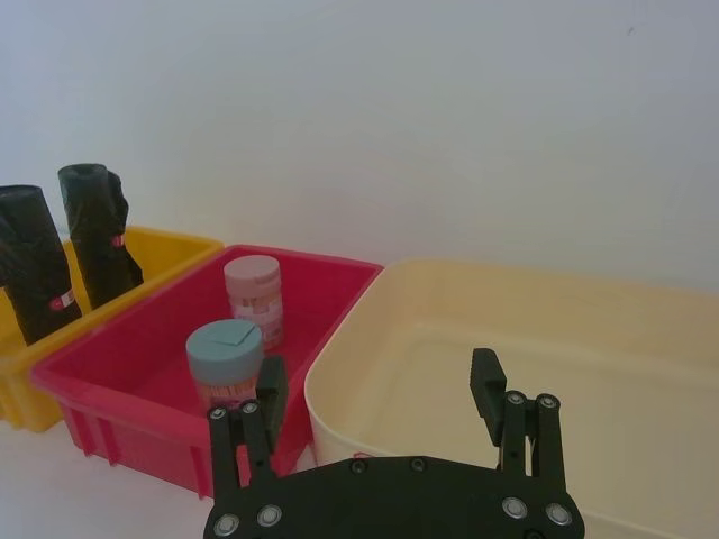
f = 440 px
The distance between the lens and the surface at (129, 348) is 354 mm.
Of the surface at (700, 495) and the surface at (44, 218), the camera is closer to the surface at (700, 495).
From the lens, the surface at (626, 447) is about 316 mm away.
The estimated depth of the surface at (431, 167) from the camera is 469 mm.
